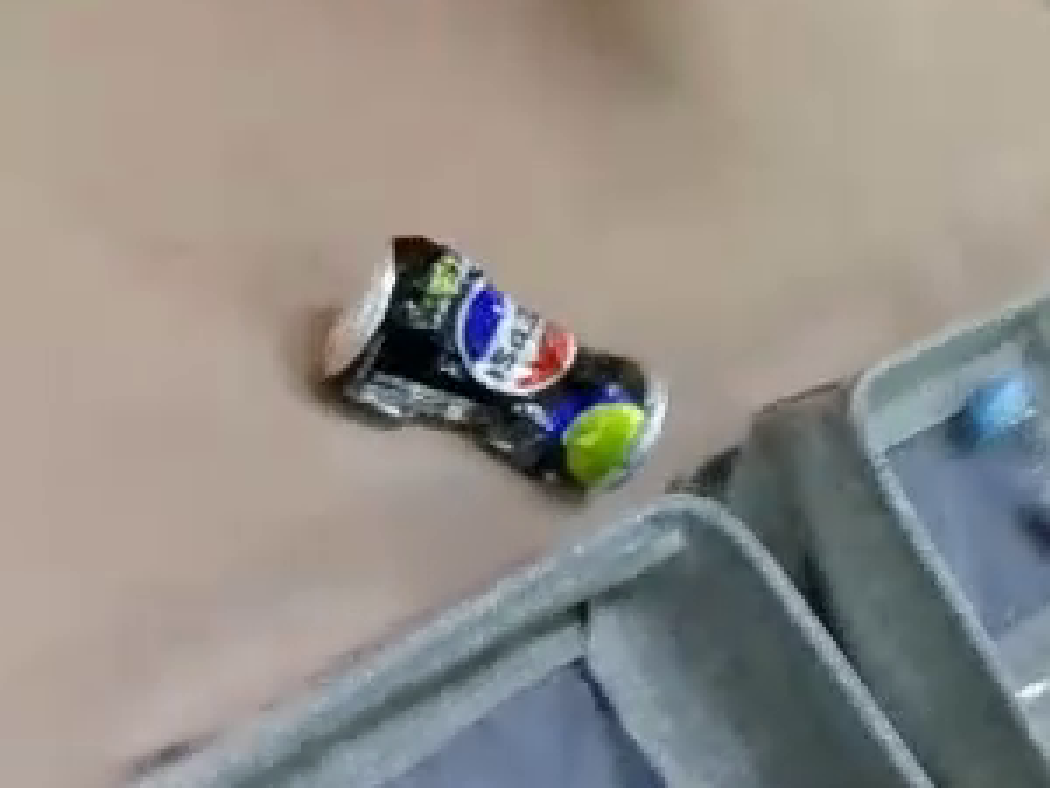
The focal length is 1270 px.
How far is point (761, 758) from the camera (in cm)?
48.3
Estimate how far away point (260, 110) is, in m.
0.529
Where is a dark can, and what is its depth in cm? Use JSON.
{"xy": [491, 365], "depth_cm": 48.1}
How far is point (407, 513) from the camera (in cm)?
47.8
